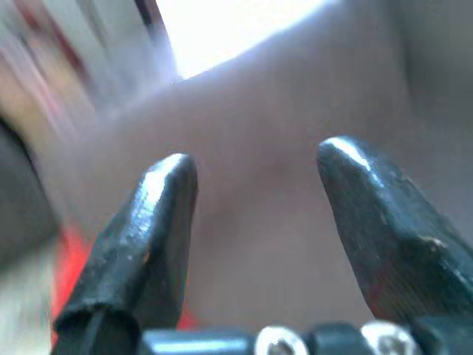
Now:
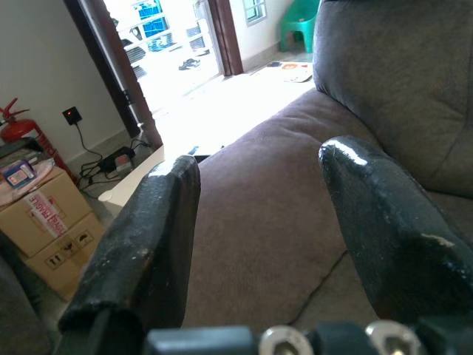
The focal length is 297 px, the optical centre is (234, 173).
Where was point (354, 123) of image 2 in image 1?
out of view
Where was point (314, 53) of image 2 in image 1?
out of view
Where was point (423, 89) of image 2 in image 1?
out of view
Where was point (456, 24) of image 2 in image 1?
out of view
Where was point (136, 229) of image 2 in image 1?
on the gripper
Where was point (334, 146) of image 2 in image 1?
on the gripper
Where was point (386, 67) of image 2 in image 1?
out of view
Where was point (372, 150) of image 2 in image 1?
on the gripper
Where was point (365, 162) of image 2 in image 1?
on the gripper
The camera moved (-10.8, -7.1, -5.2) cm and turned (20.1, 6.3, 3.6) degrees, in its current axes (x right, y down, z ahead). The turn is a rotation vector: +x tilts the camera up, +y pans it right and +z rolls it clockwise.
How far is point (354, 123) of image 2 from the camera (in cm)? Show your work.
Same point in image 1: out of view, so can't triangulate
Estimated depth ≈ 57.9 cm
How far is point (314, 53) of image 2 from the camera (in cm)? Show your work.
Same point in image 1: out of view, so can't triangulate
Estimated depth ≈ 65.2 cm
